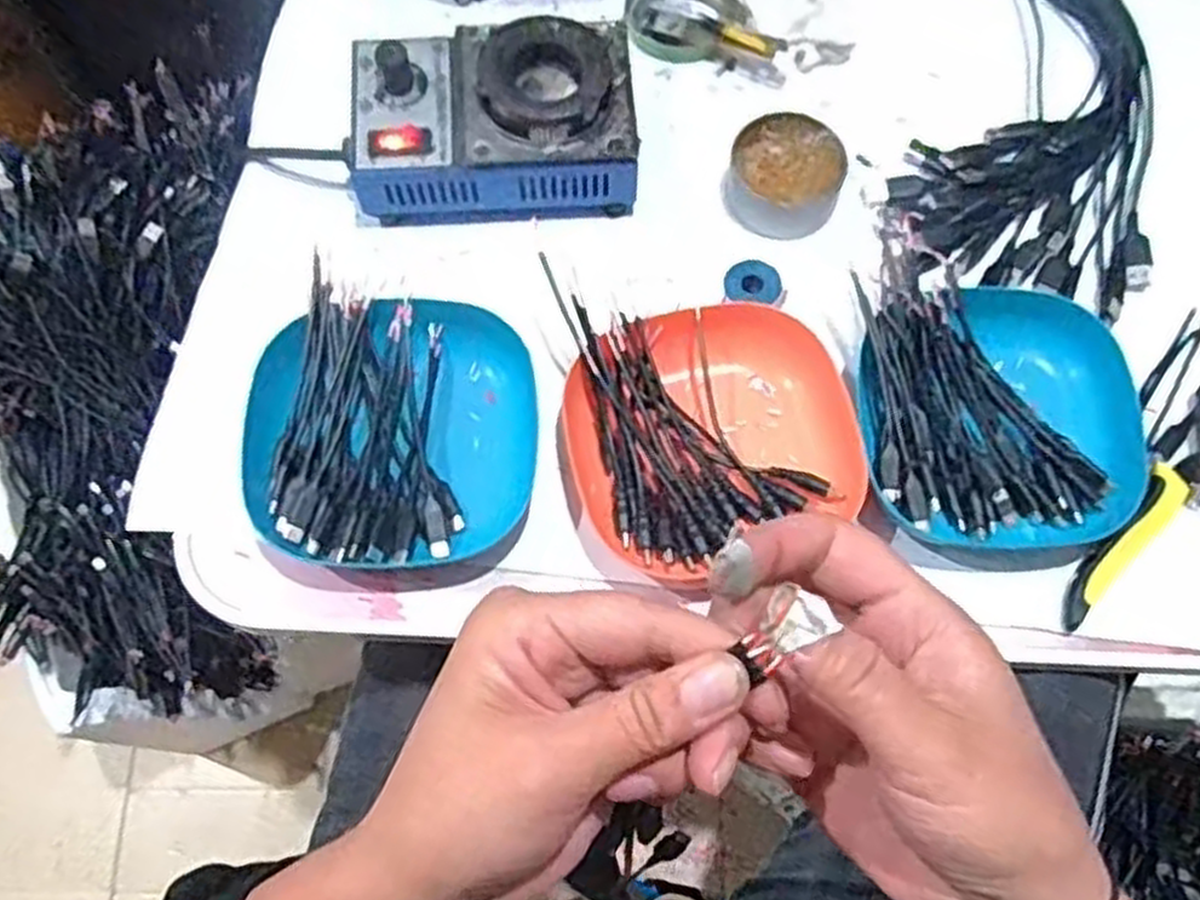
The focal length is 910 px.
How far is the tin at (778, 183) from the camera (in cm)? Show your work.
Endpoints: (785, 111), (785, 240)
Physical size: about 7.2 cm
Size in pixels = 240 - 111 = 129 px
Depth = focal length * physical size / size in pixels = 910 * 7.2 / 129 = 50.8 cm
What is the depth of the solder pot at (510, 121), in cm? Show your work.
Endpoints: (352, 119), (635, 119)
Physical size: about 15.4 cm
Size in pixels = 635 - 352 = 283 px
Depth = focal length * physical size / size in pixels = 910 * 15.4 / 283 = 49.5 cm
